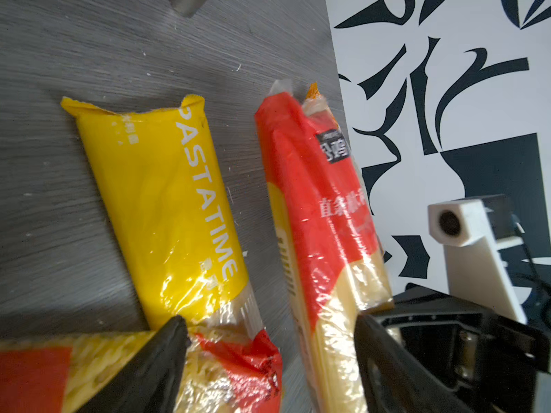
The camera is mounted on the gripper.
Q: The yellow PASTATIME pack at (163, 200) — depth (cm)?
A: 15.0cm
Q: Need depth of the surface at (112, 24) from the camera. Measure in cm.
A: 15.0cm
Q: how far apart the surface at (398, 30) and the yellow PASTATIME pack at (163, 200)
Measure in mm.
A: 602mm
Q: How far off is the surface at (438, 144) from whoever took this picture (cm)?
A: 49.7cm
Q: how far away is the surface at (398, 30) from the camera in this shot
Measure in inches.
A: 19.7in
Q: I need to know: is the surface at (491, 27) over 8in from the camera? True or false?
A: true
